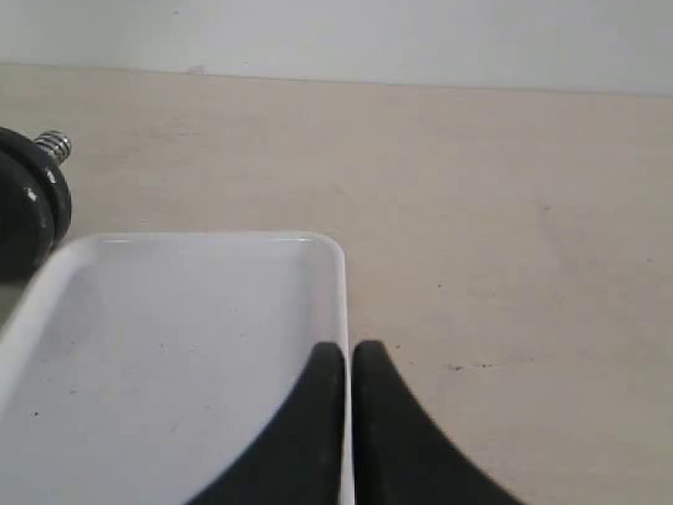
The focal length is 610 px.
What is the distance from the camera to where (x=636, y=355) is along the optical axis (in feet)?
1.17

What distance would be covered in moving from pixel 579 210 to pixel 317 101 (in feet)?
0.95

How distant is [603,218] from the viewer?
0.46 metres

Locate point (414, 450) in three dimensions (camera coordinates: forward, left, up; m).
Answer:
(0.079, -0.010, -0.025)

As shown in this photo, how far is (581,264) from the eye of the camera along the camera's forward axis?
421 mm

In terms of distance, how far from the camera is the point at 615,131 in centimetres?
57.8

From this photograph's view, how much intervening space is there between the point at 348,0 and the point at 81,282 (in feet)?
1.25

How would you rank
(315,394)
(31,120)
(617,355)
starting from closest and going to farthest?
(315,394) → (617,355) → (31,120)

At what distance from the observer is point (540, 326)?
14.74 inches

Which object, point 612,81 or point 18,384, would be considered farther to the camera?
point 612,81

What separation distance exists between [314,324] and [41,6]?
0.50 m

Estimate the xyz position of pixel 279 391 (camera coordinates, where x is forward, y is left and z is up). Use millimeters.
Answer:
(337, 31, -74)

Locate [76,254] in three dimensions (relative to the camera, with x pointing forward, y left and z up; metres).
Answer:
(0.425, 0.176, -0.001)

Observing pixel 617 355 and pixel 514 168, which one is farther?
pixel 514 168

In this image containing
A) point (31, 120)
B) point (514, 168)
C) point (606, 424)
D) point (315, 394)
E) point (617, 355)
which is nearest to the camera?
point (315, 394)

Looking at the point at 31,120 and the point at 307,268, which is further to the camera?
the point at 31,120

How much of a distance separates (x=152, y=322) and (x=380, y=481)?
326mm

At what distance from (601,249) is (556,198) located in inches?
2.64

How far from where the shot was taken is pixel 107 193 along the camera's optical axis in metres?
0.49

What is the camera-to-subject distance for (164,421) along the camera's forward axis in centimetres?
32.3

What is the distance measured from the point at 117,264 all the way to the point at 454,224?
0.24 m

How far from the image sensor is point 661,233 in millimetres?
449

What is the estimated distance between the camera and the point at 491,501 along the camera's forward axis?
0.07 meters
